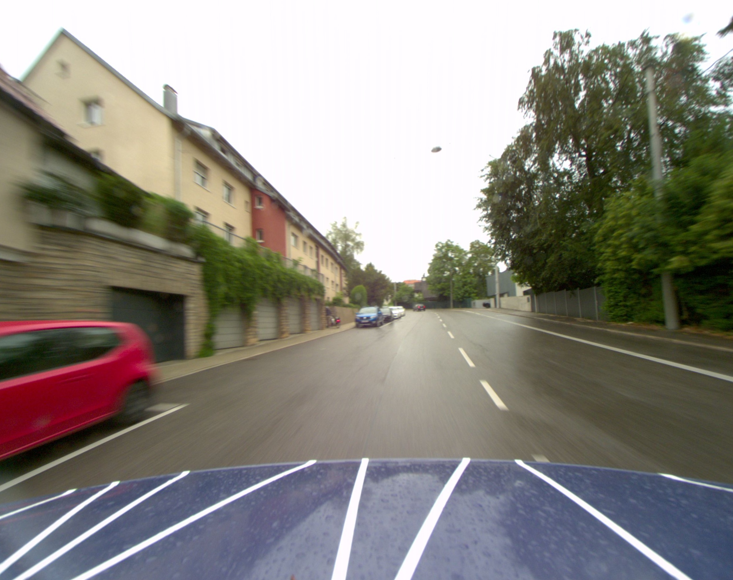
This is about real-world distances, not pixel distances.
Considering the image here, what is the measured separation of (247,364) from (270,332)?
5.63 meters

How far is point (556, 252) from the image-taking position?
16644mm

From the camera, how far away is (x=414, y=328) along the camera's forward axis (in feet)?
65.3

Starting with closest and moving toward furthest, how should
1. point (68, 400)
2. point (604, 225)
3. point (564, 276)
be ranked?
point (68, 400) → point (604, 225) → point (564, 276)

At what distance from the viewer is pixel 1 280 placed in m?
5.75

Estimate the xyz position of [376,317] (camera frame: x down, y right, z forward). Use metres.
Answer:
(2.05, 0.71, 22.03)

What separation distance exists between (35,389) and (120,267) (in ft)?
17.9

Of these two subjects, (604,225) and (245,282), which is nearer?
(245,282)

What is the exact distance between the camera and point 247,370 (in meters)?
8.17

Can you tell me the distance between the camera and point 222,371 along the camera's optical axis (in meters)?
8.13

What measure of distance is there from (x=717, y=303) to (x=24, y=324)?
59.3 feet

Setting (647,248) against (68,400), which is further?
(647,248)

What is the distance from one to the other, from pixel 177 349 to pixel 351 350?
5.73m

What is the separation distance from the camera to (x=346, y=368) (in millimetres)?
7971

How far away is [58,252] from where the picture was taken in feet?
21.0

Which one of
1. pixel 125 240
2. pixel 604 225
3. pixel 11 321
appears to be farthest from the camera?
pixel 604 225

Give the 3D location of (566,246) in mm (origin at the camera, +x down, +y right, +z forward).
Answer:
(-2368, 11062, 16772)

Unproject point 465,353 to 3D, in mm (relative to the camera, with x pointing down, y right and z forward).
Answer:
(2091, 3213, 9656)

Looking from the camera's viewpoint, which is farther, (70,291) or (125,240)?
(125,240)

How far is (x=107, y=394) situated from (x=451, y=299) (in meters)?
62.4

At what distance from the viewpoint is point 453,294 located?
66.2 m

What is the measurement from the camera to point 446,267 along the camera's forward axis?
63.3 meters

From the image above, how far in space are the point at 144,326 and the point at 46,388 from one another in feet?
19.7
